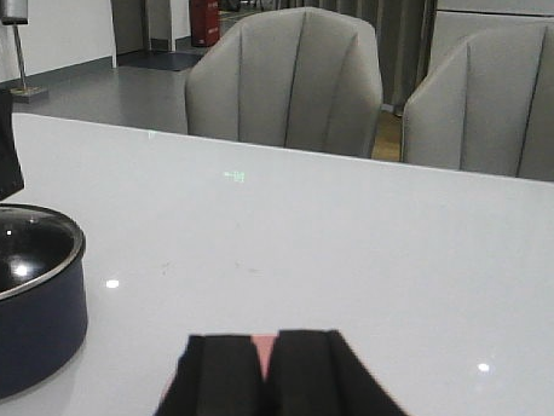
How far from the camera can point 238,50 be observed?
4.762ft

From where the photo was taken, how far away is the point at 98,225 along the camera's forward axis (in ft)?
2.307

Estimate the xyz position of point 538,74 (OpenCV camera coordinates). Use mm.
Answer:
(536, -274, 1261)

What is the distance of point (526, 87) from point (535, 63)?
2.02 inches

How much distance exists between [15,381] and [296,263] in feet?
1.005

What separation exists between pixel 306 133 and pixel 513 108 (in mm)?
456

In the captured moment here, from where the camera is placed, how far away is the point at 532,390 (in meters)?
0.465

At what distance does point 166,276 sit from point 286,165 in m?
0.364

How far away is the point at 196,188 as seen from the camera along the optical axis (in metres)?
0.823

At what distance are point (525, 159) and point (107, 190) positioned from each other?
893 millimetres

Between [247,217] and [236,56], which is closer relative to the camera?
[247,217]

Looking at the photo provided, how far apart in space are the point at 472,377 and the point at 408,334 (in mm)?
67

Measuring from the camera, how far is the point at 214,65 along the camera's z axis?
142.7 cm

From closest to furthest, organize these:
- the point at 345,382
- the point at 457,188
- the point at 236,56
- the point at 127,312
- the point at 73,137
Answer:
the point at 345,382
the point at 127,312
the point at 457,188
the point at 73,137
the point at 236,56

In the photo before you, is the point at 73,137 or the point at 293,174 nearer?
the point at 293,174

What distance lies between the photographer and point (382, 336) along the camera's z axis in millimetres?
519

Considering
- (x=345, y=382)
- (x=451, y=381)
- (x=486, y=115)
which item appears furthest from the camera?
(x=486, y=115)

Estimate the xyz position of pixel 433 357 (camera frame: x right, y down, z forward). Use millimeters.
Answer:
(129, 123, 497)

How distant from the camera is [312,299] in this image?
1.871 feet

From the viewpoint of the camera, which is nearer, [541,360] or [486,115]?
[541,360]

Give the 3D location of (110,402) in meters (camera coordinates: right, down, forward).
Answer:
(-0.122, 0.142, 0.431)

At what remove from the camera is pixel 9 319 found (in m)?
0.392

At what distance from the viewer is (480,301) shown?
57.7 centimetres
